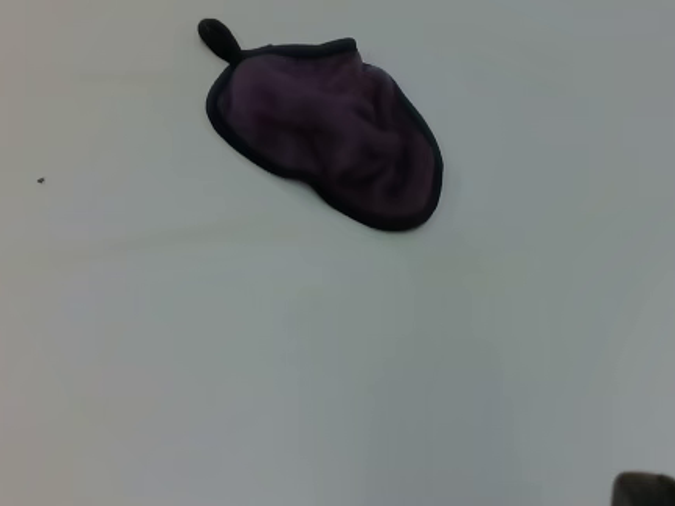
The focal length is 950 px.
The distance between the lens and the spot at x=208, y=434 is 500 mm.
From where the picture was taken, the spot at x=78, y=358 is about 522 mm away.
Relative to the camera, the spot at x=47, y=0 sits at a depth of 672 mm.
The spot at x=425, y=66 sits 654 mm from the camera.
